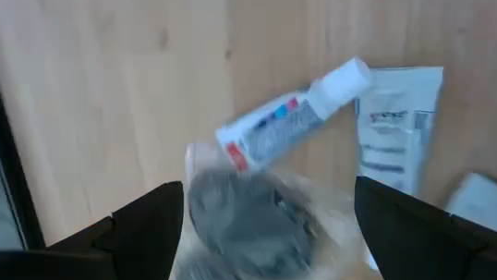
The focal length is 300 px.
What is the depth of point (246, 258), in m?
0.215
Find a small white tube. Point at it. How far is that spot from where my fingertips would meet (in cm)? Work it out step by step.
Where the fingertips would meet: at (266, 188), depth ≈ 11.0 cm
Small white tube: at (296, 118), depth ≈ 15.4 cm
Forward = object depth - fingertip depth = 15.4 - 11.0 = 4.4 cm
Right of the fingertips ≈ 2.0 cm
Down from the fingertips ≈ -2.8 cm
Straight-line distance = √(forward² + right² + down²) = √(4.4² + 2.0² + (-2.8)²) = 5.6 cm
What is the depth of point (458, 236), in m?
0.063
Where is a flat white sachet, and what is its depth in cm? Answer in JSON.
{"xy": [395, 132], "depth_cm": 13.3}
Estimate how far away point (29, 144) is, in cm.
33.6
